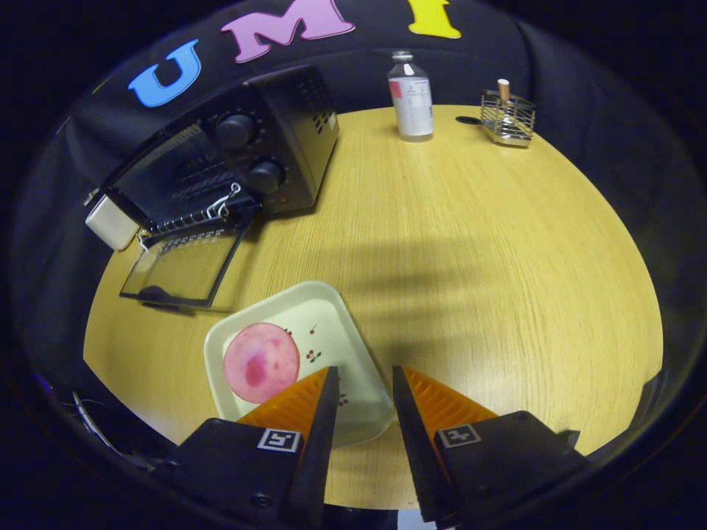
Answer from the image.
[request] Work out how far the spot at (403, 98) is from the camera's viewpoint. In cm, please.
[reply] Approx. 26.8 cm.
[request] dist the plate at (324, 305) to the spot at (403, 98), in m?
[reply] Approx. 0.345 m.
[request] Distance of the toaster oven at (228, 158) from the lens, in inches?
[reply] Approx. 7.6 in.
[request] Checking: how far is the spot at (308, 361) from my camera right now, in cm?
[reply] Approx. 18.4 cm.
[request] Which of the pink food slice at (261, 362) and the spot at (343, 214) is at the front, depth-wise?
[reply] The pink food slice at (261, 362).
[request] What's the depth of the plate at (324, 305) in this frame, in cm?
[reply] Approx. 21.1 cm.
